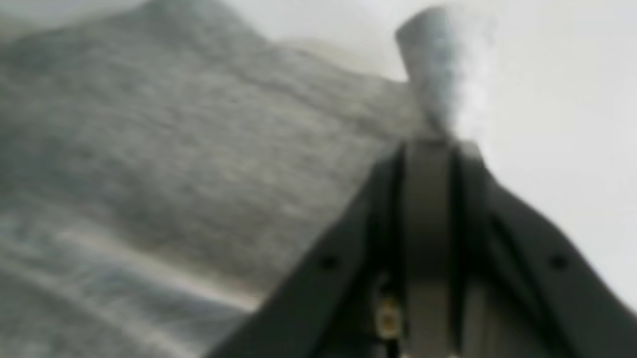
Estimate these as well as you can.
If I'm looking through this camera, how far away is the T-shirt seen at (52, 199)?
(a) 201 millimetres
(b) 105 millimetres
(a) 201 millimetres

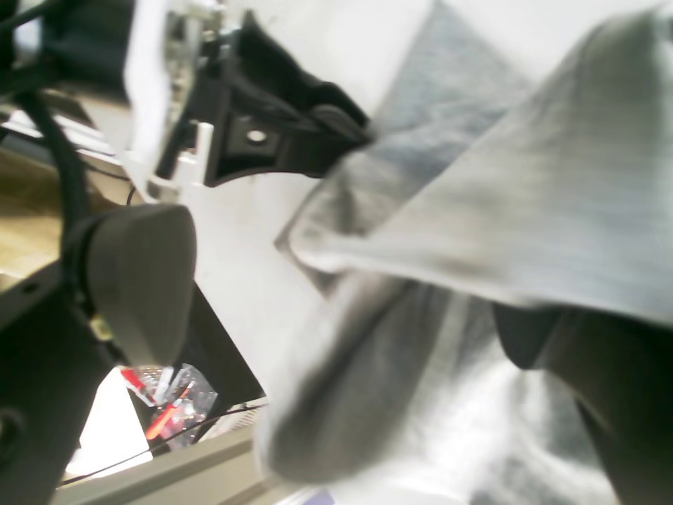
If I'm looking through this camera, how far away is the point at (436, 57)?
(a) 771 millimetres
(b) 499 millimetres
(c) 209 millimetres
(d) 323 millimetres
(c) 209 millimetres

